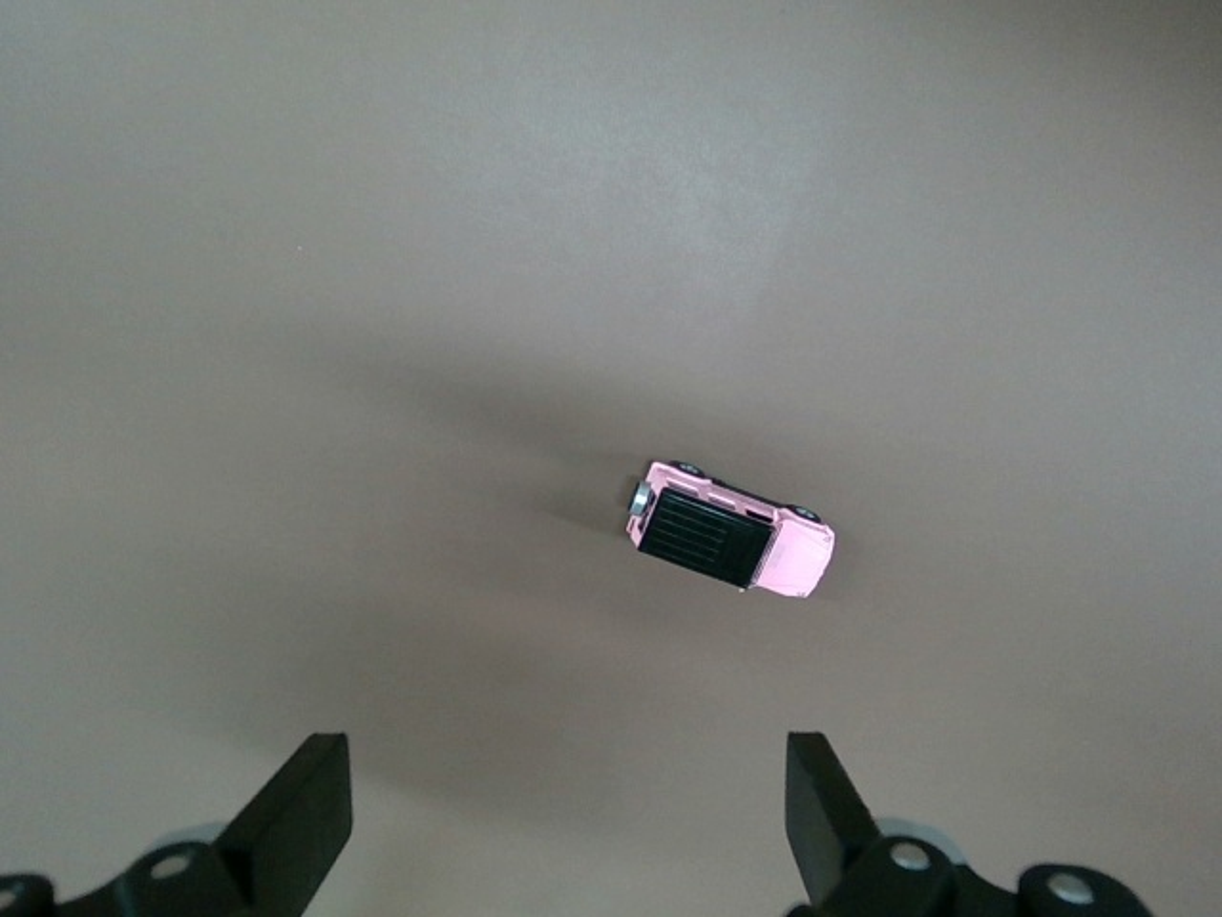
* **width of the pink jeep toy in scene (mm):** 56
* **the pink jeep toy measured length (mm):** 127
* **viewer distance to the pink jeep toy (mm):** 428
